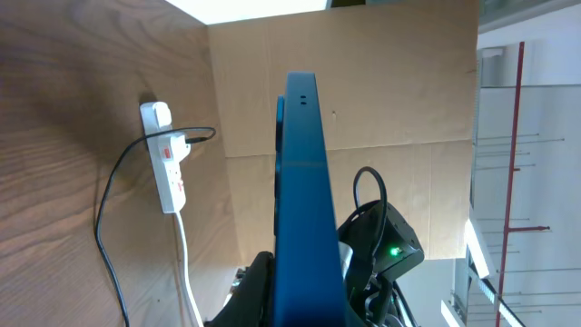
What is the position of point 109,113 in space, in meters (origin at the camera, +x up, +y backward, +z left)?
(0.072, -0.423, 0.265)

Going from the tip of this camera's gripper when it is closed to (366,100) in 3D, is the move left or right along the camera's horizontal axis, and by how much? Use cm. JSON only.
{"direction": "right", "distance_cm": 21.8}

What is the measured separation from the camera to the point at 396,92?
2.809ft

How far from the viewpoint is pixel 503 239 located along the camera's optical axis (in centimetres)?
300.3

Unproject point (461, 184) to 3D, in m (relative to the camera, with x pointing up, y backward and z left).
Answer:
(-0.065, -0.909, -0.523)

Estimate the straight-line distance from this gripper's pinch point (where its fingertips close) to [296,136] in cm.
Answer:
4.3

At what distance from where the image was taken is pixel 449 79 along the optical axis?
0.83 metres

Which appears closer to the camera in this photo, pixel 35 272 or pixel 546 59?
pixel 35 272

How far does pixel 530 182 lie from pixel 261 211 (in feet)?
9.94

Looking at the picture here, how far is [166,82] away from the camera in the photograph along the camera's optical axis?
603mm

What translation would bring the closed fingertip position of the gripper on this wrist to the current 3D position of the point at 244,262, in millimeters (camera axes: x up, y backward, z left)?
(-325, -971, 173)

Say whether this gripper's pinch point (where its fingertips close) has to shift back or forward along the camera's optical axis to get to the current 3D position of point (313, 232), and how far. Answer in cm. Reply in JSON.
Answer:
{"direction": "back", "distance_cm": 2.4}

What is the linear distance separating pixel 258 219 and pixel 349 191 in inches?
12.86

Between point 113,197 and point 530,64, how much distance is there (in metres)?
3.31

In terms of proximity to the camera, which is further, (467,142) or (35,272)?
(467,142)

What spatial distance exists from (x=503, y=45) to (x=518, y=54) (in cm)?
16.6

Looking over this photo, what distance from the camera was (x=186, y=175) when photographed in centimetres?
66.7

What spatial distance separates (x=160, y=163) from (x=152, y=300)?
9.07 inches

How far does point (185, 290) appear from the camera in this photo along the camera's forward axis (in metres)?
0.61

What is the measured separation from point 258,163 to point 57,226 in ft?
2.17

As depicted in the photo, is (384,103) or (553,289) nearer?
(384,103)

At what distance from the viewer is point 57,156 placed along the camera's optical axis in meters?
0.33

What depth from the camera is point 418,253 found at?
10.89 inches

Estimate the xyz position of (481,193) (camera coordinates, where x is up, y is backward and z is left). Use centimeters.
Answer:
(-30.1, -293.3, -189.2)

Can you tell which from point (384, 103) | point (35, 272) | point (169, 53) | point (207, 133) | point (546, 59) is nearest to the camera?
point (35, 272)

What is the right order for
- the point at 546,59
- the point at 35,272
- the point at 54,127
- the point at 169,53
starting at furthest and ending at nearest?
1. the point at 546,59
2. the point at 169,53
3. the point at 54,127
4. the point at 35,272

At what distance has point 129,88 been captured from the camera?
0.47m
